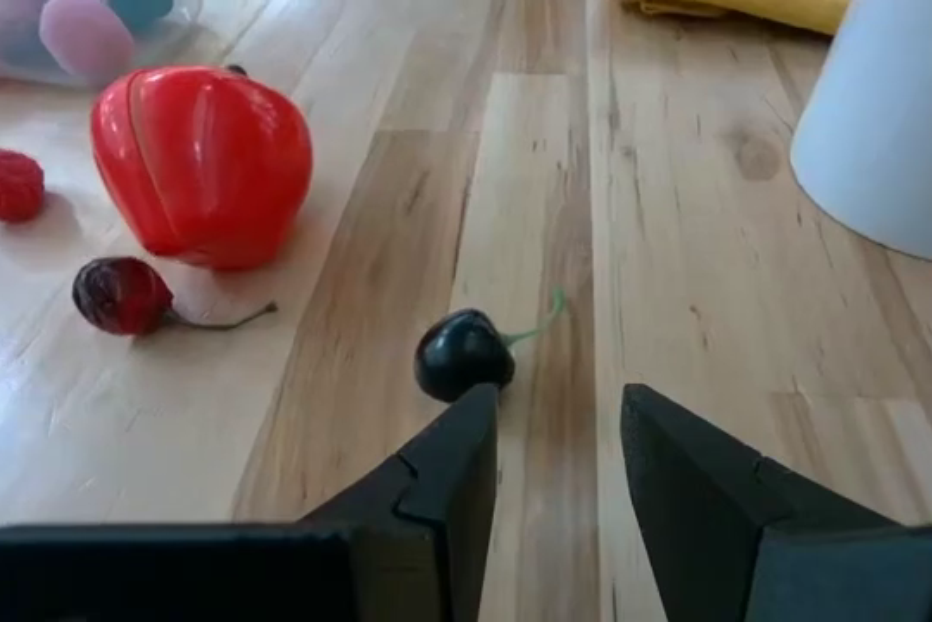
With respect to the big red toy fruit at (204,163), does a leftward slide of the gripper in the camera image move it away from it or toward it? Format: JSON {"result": "toward it"}
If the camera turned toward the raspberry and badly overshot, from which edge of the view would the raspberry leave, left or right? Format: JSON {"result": "right"}
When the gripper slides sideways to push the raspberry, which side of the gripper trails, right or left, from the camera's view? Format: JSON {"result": "right"}
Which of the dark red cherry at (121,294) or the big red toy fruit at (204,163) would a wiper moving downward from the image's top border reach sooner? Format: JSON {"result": "the big red toy fruit"}
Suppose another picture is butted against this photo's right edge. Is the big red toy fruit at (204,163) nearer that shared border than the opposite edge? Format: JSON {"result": "no"}
